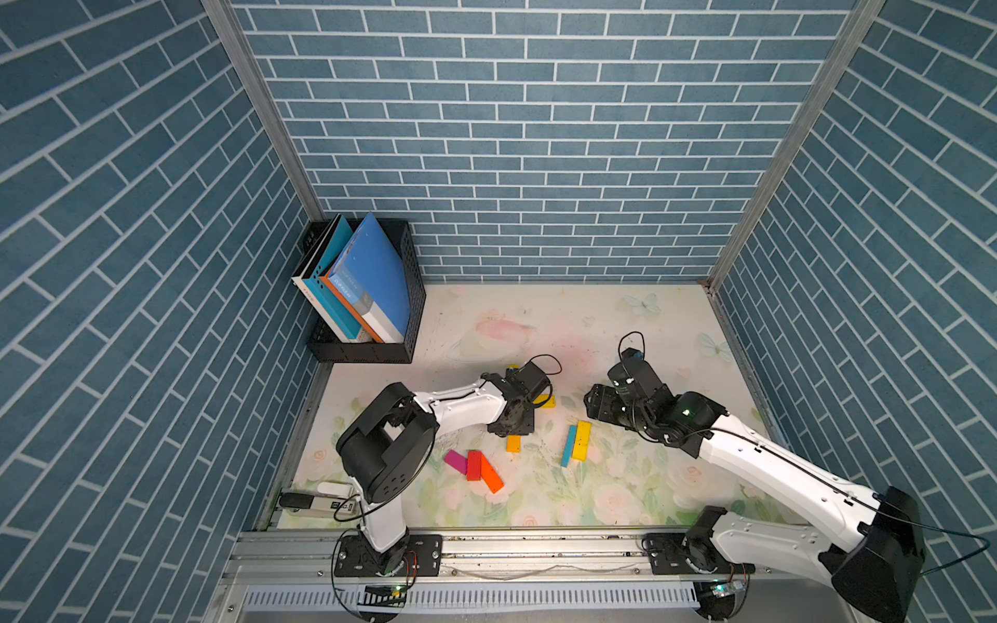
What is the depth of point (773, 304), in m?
0.99
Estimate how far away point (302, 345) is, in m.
1.00
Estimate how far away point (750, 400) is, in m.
0.99
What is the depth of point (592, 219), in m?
1.09
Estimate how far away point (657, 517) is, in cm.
80.6
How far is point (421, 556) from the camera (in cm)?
74.6
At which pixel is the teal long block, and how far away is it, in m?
(570, 439), 0.877 m
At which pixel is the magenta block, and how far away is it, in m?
(452, 459), 0.872 m
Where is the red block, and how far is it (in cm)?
(474, 468), 84.3 cm
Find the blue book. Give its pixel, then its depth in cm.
(372, 269), 98.1 cm
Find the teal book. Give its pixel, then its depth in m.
(308, 277), 0.815 m
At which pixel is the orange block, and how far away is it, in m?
(490, 476), 0.851 m
